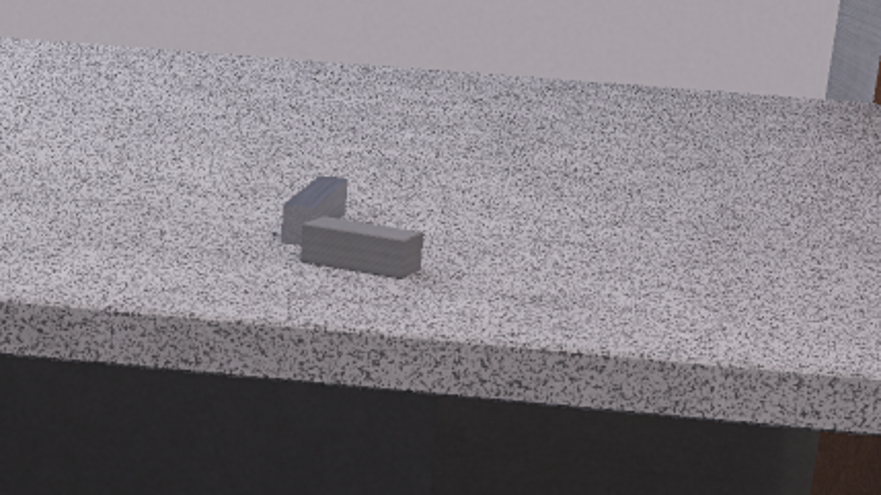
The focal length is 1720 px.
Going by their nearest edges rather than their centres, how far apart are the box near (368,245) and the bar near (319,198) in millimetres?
18 mm
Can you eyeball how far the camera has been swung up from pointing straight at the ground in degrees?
78°
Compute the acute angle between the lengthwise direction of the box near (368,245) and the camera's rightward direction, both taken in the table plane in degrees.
22°
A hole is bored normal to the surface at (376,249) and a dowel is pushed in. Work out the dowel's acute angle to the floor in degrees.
0°
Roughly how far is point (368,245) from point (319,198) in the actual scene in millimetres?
94 mm
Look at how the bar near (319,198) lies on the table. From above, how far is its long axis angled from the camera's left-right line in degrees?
83°
